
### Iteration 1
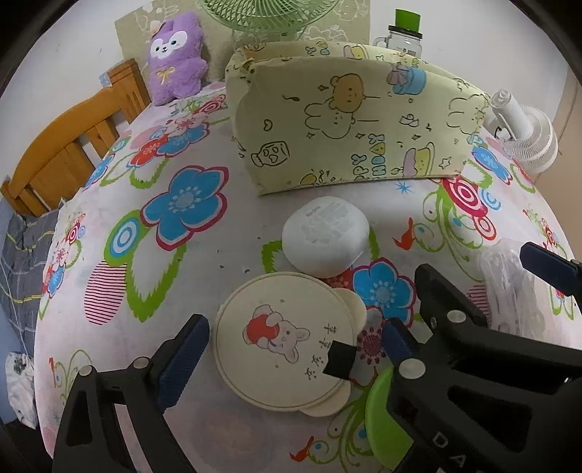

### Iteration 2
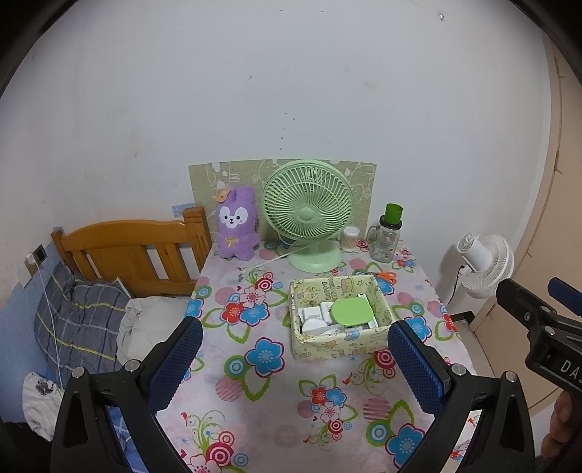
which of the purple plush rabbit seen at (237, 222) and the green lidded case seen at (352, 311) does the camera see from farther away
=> purple plush rabbit
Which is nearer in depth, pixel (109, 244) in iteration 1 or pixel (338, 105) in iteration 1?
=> pixel (338, 105) in iteration 1
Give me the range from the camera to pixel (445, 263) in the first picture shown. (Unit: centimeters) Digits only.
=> 12.9
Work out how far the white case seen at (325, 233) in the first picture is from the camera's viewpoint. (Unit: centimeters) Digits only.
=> 12.3
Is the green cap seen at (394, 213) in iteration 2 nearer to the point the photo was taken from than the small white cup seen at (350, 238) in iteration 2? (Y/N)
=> Y
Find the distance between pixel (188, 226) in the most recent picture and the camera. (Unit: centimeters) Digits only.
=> 68.6
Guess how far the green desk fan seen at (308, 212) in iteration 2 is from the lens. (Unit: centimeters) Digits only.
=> 48.6
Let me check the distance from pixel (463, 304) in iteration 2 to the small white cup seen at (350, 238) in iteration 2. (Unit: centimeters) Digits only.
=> 114.2
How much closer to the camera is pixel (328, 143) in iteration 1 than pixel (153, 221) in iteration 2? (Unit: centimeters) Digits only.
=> 55.6
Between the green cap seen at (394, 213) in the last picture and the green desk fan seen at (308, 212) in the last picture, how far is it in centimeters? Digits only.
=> 27.5
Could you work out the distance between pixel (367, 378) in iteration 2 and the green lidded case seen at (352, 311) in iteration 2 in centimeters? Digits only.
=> 15.0
